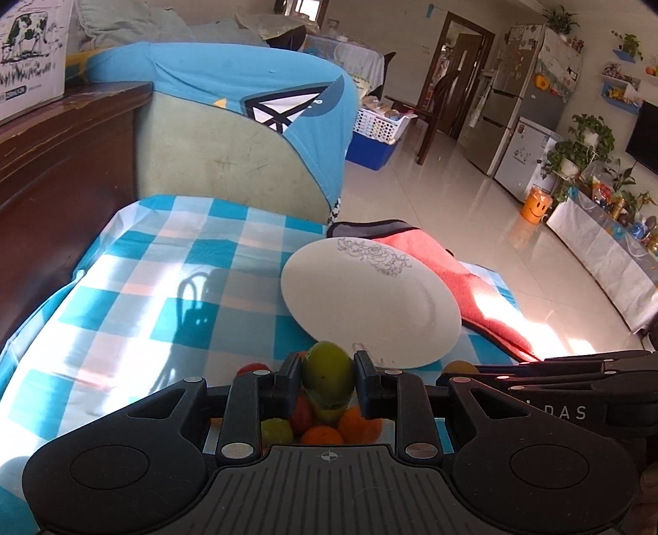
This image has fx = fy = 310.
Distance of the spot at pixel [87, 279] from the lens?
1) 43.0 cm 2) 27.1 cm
2) 27.1 cm
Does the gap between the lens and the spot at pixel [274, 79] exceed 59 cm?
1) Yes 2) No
2) No
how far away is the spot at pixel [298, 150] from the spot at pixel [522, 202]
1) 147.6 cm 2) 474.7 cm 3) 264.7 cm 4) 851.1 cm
3) 264.7 cm
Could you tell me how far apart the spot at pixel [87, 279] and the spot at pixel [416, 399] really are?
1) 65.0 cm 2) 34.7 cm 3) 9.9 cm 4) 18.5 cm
2) 34.7 cm
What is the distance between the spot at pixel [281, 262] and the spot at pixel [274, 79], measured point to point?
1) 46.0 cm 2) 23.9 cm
2) 23.9 cm
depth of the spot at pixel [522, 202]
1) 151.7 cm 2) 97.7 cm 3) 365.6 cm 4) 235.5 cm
4) 235.5 cm
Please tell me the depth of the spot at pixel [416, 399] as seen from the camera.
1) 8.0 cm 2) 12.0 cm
1) 8.0 cm
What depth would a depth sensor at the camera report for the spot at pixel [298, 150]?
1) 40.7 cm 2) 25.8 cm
1) 40.7 cm
